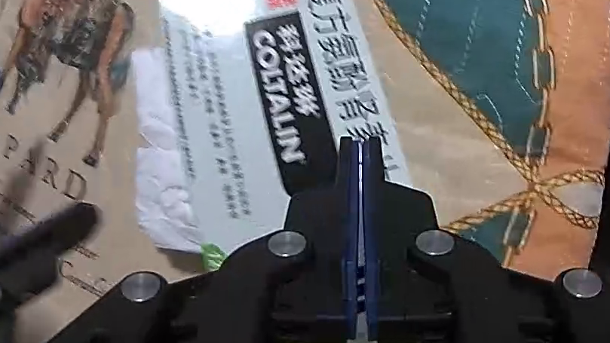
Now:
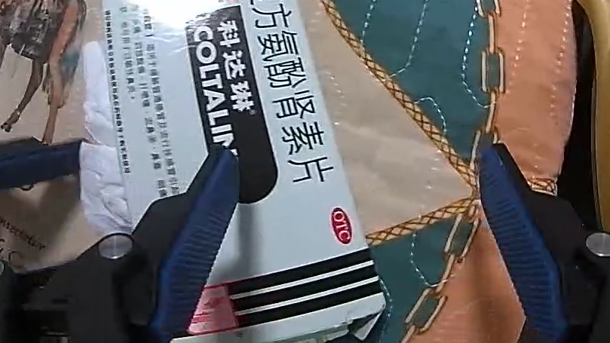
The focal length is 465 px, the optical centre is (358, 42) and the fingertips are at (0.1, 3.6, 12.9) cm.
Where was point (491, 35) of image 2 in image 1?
[541, 34]
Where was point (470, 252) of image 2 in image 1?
[527, 243]
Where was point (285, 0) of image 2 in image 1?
[343, 5]
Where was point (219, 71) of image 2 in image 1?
[282, 76]
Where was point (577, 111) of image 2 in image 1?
out of view
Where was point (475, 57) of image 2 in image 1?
[527, 55]
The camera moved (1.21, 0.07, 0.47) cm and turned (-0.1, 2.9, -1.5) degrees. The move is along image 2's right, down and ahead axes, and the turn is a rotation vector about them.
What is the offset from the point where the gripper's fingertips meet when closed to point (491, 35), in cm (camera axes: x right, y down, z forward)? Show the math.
Same point in image 1: (541, 34)
Lens distortion: too large to triangulate
Depth by eye ~ 16.5 cm
Right of the camera ~ 4.9 cm
Down from the camera ~ -0.3 cm
Offset = (right, down, depth) - fingertips = (4.9, -0.3, 16.5) - (0.1, 3.6, 12.9) = (4.8, -3.9, 3.6) cm
Between the fingers? no
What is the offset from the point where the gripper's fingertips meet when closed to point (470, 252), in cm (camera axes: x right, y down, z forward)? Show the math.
Same point in image 1: (527, 243)
Lens distortion: too large to triangulate
Depth by eye ~ 14.2 cm
Right of the camera ~ 3.7 cm
Down from the camera ~ 7.1 cm
Offset = (right, down, depth) - fingertips = (3.7, 7.1, 14.2) - (0.1, 3.6, 12.9) = (3.6, 3.5, 1.3) cm
Between the fingers? no
